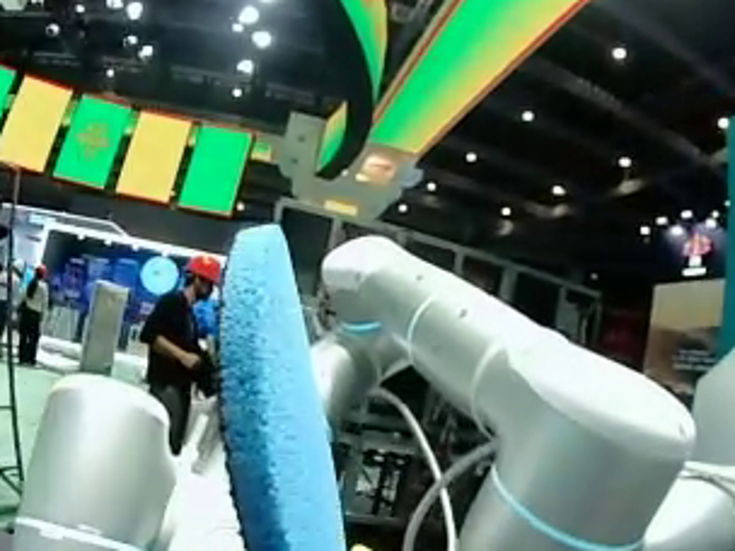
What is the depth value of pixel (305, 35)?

about 5.75 m

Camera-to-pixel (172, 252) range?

about 7.05 m

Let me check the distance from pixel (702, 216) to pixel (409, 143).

about 4.63 m

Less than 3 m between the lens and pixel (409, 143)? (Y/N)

N

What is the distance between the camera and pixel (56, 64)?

about 6.44 m

